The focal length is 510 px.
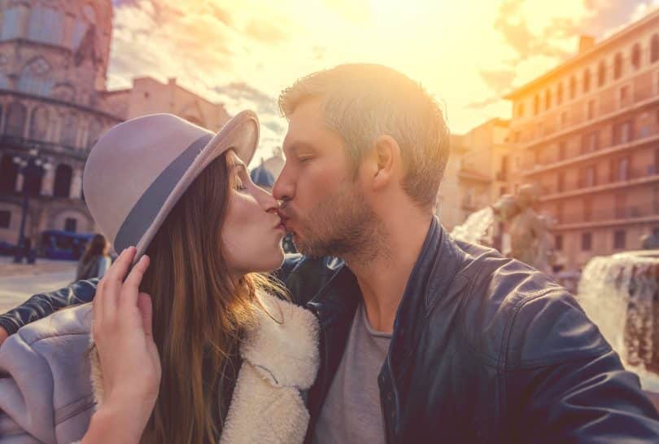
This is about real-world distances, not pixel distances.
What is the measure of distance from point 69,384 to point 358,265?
113 cm

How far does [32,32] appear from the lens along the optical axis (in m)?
47.0

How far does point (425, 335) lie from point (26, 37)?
5603 cm

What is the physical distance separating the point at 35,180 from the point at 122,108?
1306cm

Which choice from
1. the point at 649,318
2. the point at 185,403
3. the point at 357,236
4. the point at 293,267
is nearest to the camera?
the point at 185,403

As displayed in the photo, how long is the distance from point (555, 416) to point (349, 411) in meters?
0.79

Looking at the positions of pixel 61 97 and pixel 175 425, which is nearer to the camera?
pixel 175 425

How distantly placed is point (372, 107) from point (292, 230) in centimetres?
62

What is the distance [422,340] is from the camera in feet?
5.71

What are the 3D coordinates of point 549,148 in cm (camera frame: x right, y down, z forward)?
(1887, -628, 4400)

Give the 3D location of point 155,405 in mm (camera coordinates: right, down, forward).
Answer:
(-588, 619, 1736)

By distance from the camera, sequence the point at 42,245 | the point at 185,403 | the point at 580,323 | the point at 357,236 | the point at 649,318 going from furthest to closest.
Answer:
the point at 42,245, the point at 649,318, the point at 357,236, the point at 185,403, the point at 580,323

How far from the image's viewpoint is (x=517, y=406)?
4.86 ft

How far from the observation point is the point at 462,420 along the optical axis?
159cm

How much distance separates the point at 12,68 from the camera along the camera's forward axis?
46.2 m

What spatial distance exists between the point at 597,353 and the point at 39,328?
5.39 feet

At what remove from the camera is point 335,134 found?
2.15 m

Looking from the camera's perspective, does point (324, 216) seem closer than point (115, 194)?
No

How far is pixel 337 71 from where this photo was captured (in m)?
2.29

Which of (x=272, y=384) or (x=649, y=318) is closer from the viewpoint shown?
(x=272, y=384)

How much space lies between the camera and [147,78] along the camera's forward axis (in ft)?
140

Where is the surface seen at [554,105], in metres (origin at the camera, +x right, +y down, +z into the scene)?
(19.44, -10.05, 44.34)

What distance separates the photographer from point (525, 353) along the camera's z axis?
1.45 meters
